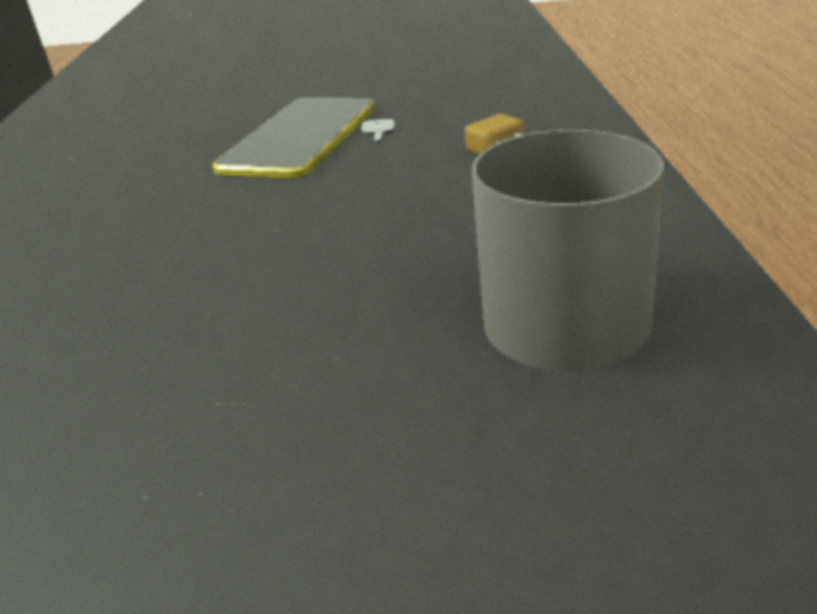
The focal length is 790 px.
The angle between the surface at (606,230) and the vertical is 0°.
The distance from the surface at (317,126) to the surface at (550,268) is 36.2 cm.
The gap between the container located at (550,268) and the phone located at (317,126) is 21.9 cm.
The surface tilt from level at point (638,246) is 90°.
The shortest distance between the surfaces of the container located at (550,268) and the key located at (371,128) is 24.2 cm.
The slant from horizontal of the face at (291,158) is 1°.
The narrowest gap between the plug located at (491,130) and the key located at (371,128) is 7.2 cm.
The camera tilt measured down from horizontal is 32°.
